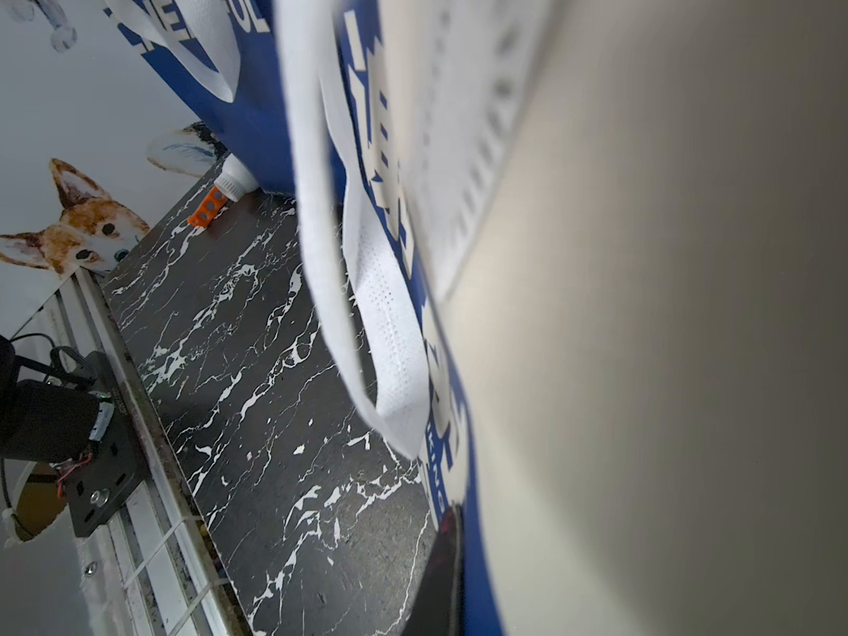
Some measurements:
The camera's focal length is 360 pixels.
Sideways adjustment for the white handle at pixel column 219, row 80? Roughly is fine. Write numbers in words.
Left one hundred ninety-five millimetres
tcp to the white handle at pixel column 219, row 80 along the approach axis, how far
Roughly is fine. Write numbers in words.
Two hundred fifty-nine millimetres
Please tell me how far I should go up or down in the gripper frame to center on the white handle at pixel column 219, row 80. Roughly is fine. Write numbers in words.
Up one hundred twenty-one millimetres
